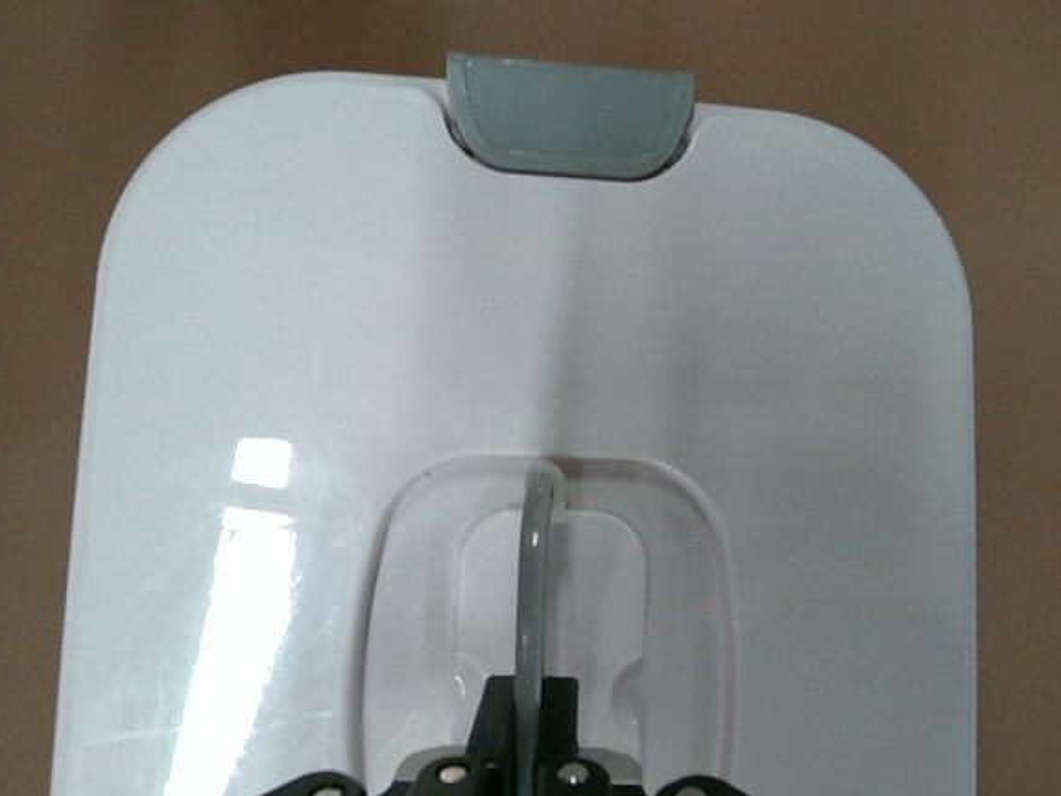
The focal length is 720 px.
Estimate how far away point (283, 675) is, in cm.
18.3
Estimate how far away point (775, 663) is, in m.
0.194
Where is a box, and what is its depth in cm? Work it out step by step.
Location: (200, 370)
Opposite edges: (78, 480), (975, 480)
Size in the image = 975 − 78 = 897 px
Physical size ≈ 23.1 cm
Depth = focal length × physical size / size in the image = 720 × 23.1 / 897 = 18.5 cm
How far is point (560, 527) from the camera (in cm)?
19.7
